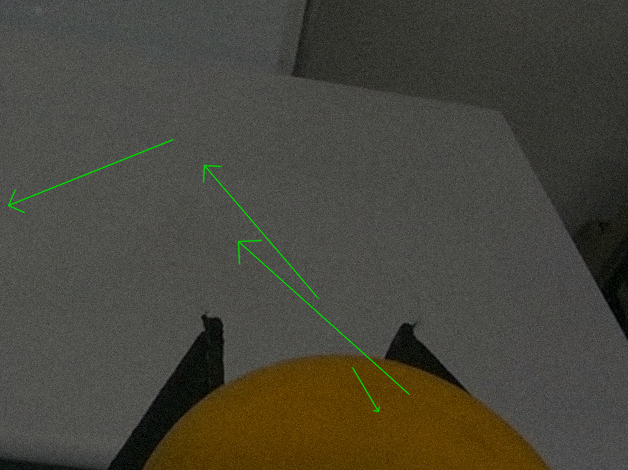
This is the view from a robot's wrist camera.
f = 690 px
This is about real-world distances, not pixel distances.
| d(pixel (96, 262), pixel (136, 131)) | 179 mm |
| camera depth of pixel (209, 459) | 67 mm |
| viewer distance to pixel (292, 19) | 761 mm |
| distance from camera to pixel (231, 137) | 649 mm |
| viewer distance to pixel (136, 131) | 619 mm |
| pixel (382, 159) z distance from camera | 680 mm |
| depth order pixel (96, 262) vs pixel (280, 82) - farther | Pixel (280, 82) |
